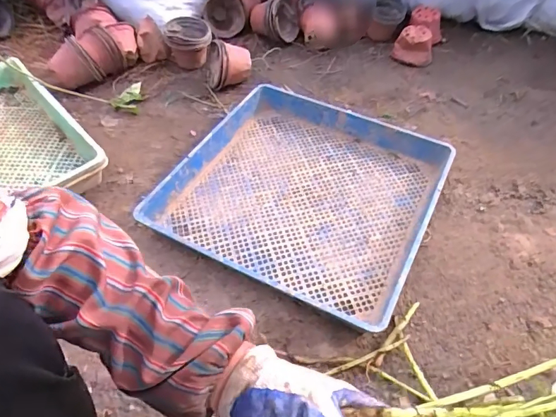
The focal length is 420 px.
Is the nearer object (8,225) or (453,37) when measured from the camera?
(8,225)

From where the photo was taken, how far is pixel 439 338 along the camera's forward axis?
58.5 centimetres

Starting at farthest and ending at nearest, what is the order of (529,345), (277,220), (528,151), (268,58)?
(268,58), (528,151), (277,220), (529,345)

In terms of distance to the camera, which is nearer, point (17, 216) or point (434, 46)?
point (17, 216)

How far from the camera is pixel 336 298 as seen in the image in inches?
24.45

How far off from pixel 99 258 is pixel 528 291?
0.607 meters

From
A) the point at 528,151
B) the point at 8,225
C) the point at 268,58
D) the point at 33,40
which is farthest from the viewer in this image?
the point at 33,40

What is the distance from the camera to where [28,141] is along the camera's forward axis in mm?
814

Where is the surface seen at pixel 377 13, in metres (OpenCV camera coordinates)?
(0.249, -0.490, 1.058)

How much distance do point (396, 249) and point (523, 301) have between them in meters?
0.195

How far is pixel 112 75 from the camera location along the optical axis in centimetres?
100.3

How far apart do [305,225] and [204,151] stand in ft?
0.755

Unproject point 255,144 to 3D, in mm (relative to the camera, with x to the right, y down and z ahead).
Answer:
(-44, -128, 833)

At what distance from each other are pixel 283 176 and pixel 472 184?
1.125ft

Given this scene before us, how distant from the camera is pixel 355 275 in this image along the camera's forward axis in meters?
0.643

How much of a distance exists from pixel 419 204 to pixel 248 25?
0.644 meters

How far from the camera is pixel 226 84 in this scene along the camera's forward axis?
949mm

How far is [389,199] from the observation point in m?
0.740

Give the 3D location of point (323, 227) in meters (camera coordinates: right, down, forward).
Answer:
(0.076, 0.031, 0.706)

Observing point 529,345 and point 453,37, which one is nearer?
point 529,345

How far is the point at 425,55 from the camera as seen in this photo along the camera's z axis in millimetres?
976

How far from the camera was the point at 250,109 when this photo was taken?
0.855m

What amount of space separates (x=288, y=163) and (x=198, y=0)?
0.585m
